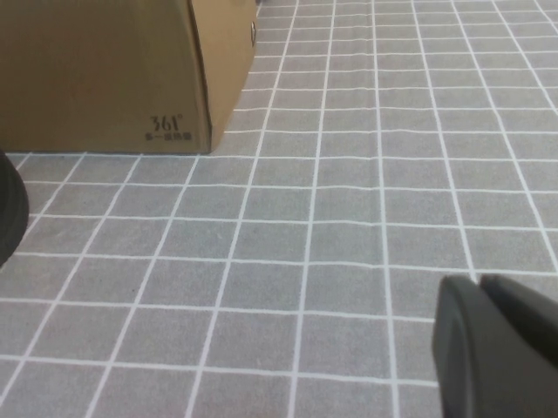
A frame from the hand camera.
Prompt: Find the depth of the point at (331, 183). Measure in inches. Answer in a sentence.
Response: I'd estimate 15.1 inches.

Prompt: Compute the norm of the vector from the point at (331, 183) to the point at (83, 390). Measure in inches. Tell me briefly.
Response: Approximately 8.4 inches.

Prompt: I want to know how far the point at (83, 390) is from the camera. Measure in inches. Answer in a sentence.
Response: It's about 10.3 inches away.

